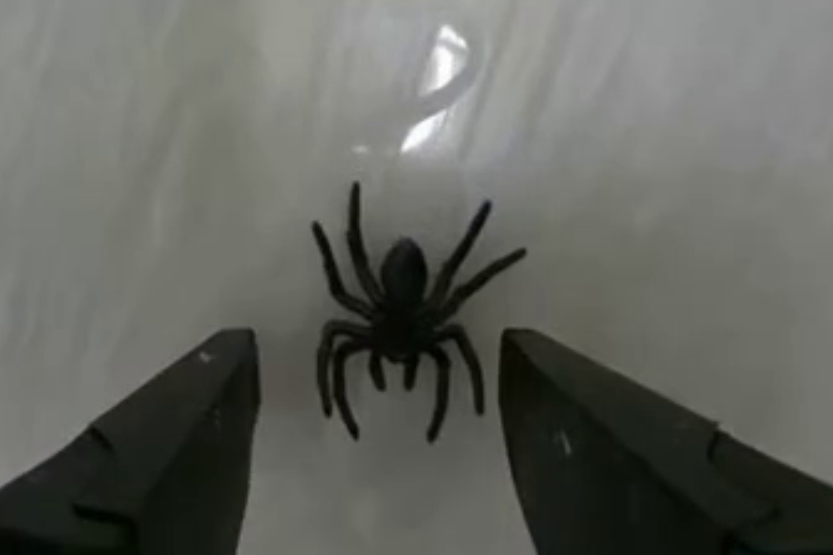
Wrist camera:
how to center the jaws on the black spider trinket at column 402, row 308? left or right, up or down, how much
right 0.003 m, up 0.007 m

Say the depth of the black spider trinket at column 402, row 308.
0.111 m

